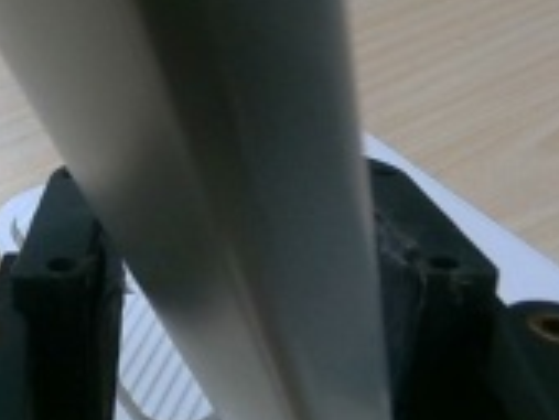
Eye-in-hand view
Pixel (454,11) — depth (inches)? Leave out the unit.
12.8
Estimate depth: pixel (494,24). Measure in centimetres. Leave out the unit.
31.8
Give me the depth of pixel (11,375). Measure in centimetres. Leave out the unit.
6.1
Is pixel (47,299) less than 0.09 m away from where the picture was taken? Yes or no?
yes
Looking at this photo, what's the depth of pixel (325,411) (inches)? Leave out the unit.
2.7
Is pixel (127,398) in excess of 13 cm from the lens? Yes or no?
yes
